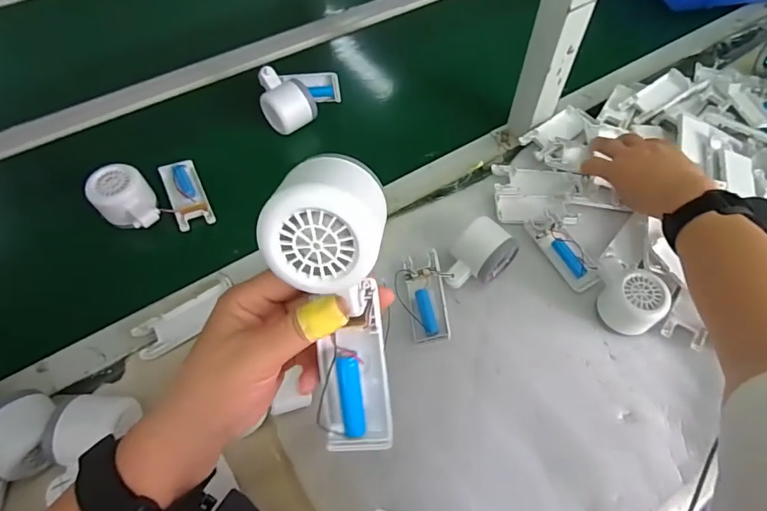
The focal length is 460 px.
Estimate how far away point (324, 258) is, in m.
0.236
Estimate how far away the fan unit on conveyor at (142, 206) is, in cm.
54.0
